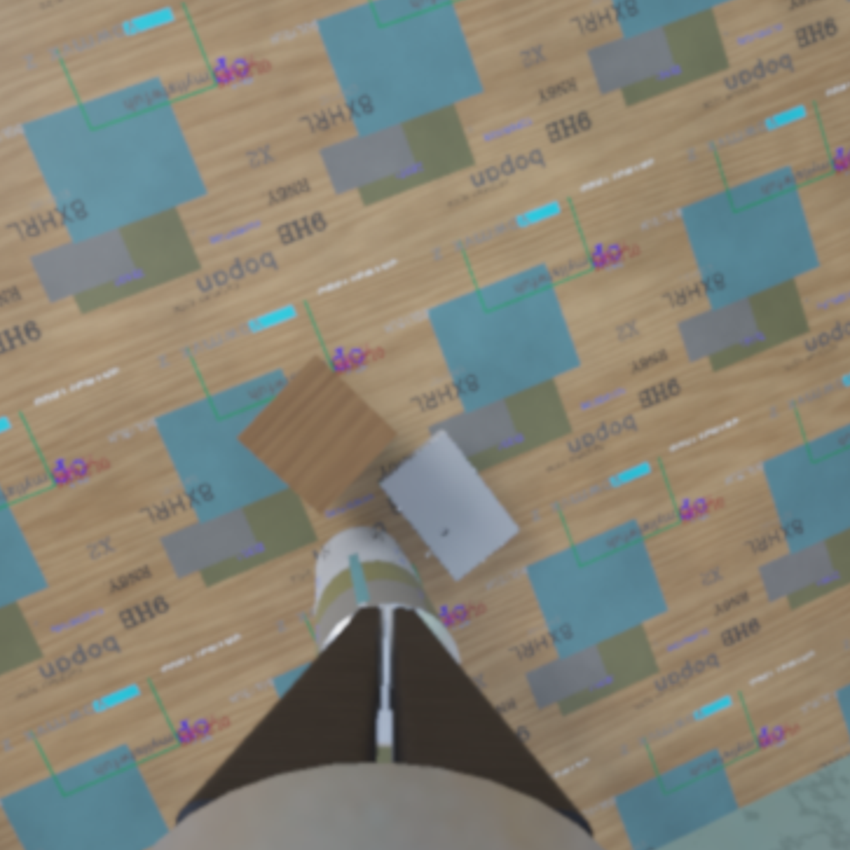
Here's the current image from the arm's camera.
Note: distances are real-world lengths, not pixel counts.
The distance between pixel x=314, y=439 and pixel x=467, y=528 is 4 inches.
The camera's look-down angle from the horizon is 79 degrees.
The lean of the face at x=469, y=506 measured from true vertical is 90 degrees.
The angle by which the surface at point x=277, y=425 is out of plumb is 90 degrees.
